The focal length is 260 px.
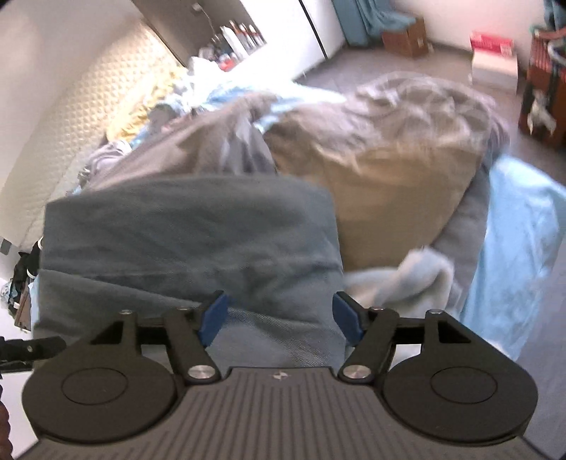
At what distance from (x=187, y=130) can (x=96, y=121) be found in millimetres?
1262

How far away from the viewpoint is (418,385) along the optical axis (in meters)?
0.053

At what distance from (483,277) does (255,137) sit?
0.338 meters

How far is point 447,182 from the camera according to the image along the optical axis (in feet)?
0.771

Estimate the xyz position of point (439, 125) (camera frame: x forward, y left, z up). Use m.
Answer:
(0.266, -0.192, 0.143)

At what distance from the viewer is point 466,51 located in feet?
3.419

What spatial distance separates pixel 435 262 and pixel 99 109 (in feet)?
5.252

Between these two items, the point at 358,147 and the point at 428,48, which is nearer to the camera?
the point at 358,147

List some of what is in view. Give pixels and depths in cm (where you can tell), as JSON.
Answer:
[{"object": "denim garment", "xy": [184, 226]}, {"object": "tan pillow", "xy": [389, 198], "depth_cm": 25.1}, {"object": "fluffy blanket", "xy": [407, 280], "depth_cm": 20.1}]

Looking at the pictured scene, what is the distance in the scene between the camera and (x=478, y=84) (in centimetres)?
90.1

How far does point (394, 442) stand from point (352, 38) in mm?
1904

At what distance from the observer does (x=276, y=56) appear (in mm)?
1184

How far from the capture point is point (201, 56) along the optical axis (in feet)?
3.732

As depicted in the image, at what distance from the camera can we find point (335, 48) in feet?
4.386

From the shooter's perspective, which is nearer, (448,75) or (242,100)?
(242,100)

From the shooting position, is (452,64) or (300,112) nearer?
(300,112)

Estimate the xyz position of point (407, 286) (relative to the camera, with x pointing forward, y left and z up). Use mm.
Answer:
(202, -102, -39)

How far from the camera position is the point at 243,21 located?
1044mm
